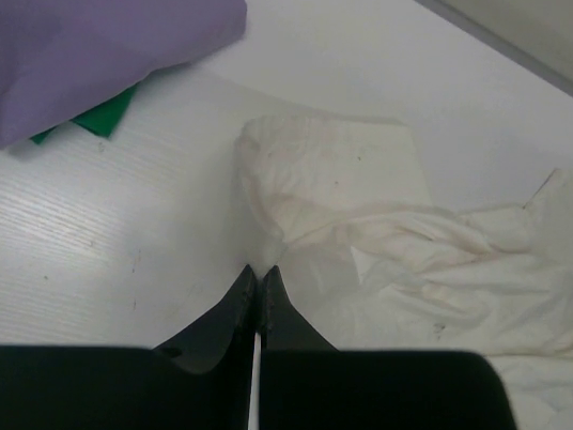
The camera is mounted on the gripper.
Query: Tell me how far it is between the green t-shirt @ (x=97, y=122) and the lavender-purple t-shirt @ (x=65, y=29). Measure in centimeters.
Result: Roughly 7.1 centimeters.
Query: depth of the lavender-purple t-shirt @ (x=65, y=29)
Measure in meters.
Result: I'd say 0.297 meters.
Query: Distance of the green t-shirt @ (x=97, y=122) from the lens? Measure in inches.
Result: Estimated at 13.3 inches.
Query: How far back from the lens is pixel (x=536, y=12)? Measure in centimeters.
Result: Roughly 48.0 centimeters from the viewpoint.
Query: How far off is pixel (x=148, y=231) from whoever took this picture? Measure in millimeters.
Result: Looks like 361 millimeters.
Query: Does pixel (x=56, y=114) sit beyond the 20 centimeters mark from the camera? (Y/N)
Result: Y
